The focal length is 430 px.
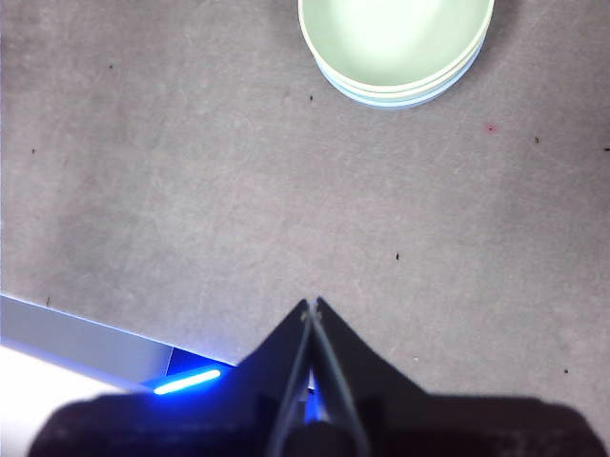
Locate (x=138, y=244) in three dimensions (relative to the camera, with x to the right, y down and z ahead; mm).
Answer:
(-171, 17, 423)

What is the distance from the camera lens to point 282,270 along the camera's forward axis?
1.288 ft

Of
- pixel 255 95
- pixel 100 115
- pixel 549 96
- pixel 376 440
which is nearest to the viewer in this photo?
pixel 376 440

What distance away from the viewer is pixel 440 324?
361 mm

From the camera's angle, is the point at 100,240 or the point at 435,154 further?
the point at 100,240

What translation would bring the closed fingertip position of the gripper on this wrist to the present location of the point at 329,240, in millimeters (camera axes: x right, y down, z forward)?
(15, -14, 252)

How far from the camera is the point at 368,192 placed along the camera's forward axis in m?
0.382

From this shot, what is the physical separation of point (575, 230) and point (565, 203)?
0.023 m

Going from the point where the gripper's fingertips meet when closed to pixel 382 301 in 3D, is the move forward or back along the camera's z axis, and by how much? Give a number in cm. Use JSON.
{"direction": "forward", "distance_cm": 23.8}

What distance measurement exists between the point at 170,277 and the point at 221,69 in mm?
208

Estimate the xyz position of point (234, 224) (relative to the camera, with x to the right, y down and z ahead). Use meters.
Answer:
(-0.073, -0.003, 0.405)

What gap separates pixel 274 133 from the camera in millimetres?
405

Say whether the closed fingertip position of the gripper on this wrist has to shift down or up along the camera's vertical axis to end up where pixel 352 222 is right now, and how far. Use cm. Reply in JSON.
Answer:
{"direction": "up", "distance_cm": 3.0}

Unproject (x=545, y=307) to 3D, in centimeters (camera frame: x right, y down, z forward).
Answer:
(18.7, 6.5, 34.6)

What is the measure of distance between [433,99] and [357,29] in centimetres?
9.4

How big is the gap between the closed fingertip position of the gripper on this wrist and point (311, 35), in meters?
0.250

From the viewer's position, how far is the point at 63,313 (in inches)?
17.06

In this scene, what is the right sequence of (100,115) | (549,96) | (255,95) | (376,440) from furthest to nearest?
(100,115) > (255,95) > (549,96) > (376,440)

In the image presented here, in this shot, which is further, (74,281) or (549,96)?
(74,281)

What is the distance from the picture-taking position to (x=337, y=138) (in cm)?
39.3

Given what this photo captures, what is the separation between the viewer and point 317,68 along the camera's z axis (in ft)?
1.318

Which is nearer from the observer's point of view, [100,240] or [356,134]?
[356,134]

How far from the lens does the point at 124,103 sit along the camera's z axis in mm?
439

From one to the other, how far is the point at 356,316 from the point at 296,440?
30.8 cm

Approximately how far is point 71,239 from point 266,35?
11.11 inches

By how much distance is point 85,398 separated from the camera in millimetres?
421

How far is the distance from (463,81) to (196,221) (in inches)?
10.77
